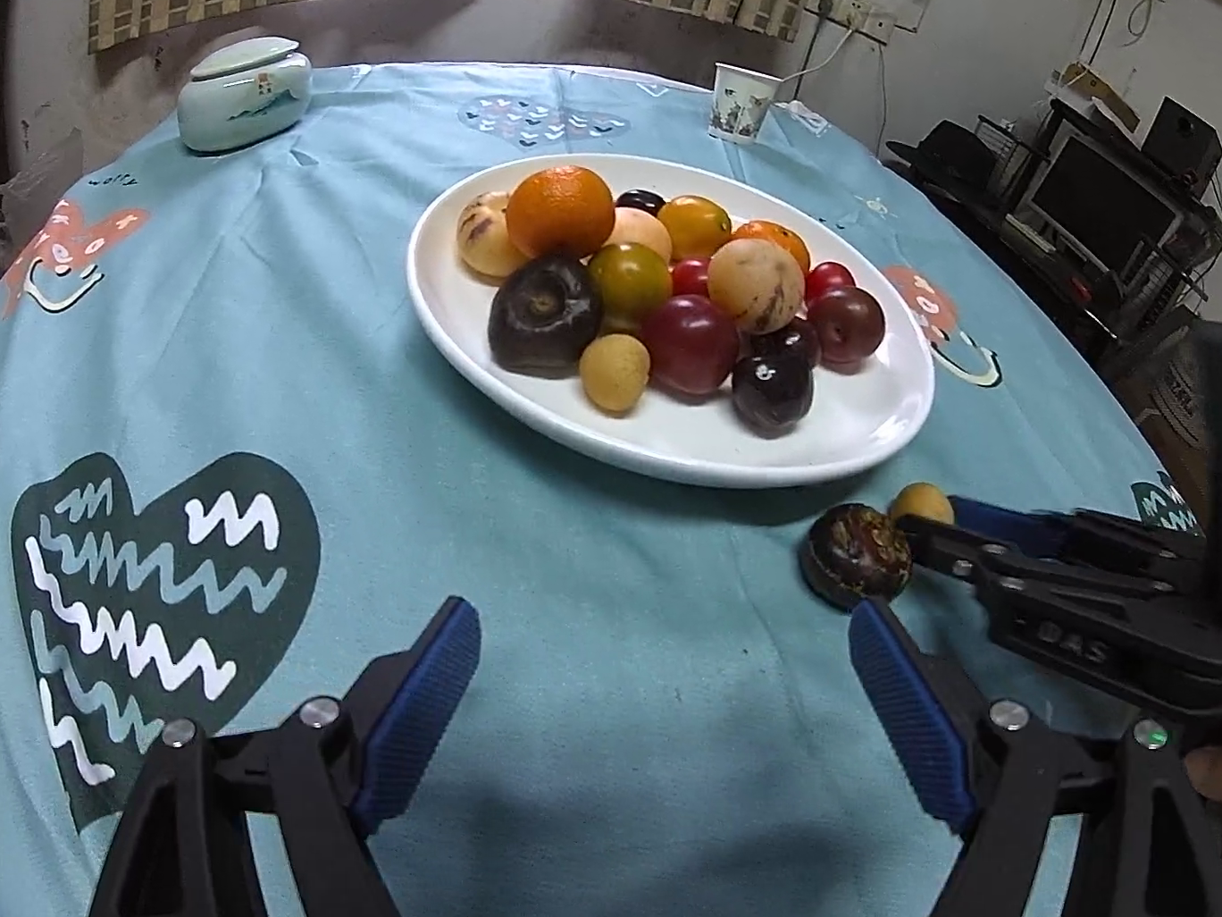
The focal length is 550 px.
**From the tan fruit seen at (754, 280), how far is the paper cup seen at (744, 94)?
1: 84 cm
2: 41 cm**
2

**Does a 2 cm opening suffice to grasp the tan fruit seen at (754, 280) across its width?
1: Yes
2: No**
2

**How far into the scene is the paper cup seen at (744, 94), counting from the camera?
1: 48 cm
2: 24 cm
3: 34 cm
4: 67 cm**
1

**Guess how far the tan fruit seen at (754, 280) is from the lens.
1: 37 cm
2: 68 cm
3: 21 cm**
3

